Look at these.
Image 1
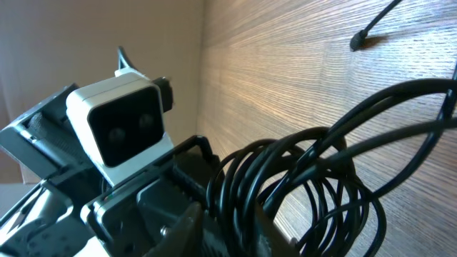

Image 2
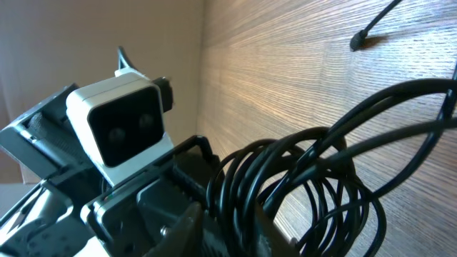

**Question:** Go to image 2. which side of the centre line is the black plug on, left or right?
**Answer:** right

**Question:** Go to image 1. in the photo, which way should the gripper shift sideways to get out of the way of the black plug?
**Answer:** left

